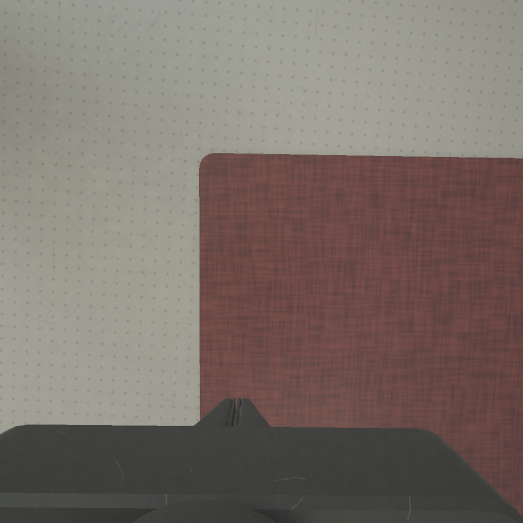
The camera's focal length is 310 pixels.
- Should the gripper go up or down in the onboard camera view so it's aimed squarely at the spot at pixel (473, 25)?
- up
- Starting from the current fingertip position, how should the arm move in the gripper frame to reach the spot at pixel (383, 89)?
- 10.1 centimetres right, then 19.6 centimetres up, then 6.6 centimetres forward
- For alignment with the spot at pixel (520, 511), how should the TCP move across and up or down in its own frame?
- 21.8 centimetres right, then 12.5 centimetres down
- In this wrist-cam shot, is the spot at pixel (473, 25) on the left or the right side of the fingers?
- right
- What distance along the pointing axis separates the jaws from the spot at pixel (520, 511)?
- 8.7 centimetres
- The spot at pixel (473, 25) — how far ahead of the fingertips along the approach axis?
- 6.4 centimetres
